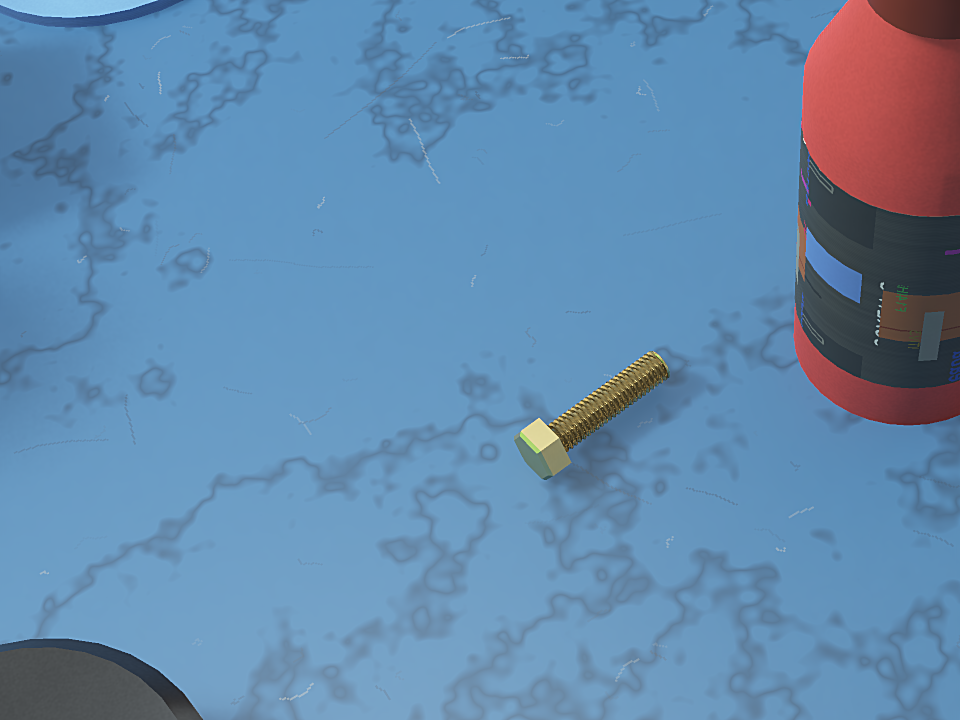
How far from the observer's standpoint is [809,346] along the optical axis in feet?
1.278

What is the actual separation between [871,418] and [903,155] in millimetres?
88

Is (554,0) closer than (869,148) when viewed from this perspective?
No

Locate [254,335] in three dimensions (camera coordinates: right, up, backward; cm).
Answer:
(-5.6, 0.6, -42.8)

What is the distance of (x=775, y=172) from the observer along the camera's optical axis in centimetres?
43.7

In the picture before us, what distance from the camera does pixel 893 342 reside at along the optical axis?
0.364m

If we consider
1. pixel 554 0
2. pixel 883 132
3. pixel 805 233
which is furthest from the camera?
pixel 554 0

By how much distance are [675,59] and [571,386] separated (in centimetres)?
11.0

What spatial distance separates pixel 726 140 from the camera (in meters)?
0.446

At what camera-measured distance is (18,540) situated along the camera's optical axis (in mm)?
401

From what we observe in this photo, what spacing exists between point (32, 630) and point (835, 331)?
191mm

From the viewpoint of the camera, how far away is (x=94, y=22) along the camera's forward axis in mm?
501

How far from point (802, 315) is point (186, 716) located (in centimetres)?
16.1

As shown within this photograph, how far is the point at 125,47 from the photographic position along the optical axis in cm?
49.5

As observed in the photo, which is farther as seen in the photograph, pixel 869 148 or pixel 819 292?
pixel 819 292

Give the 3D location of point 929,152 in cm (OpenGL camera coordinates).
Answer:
(8.4, 3.9, -31.8)

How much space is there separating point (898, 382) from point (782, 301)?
4.6 cm

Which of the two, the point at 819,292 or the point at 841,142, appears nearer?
the point at 841,142

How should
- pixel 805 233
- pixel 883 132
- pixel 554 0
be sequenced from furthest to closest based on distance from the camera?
pixel 554 0 > pixel 805 233 > pixel 883 132

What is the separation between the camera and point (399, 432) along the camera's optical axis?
40.5 centimetres

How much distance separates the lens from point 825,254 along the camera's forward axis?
357mm

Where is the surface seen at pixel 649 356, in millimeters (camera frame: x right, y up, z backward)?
(39, 1, -397)

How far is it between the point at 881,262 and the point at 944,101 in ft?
0.139
